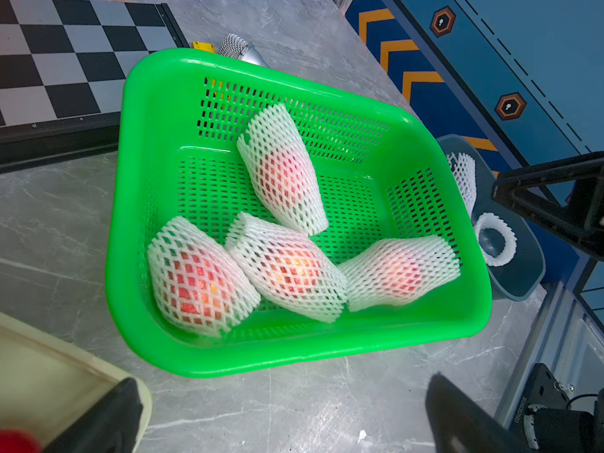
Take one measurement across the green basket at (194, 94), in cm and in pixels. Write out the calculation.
True size: about 26.2 cm
Edge pixels: (262, 67), (309, 359)
Size in pixels = sqrt((309 - 262)^2 + (359 - 67)^2) = 296 px
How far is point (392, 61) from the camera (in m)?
0.656
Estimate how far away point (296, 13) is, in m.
0.554
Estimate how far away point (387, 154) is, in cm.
41.8
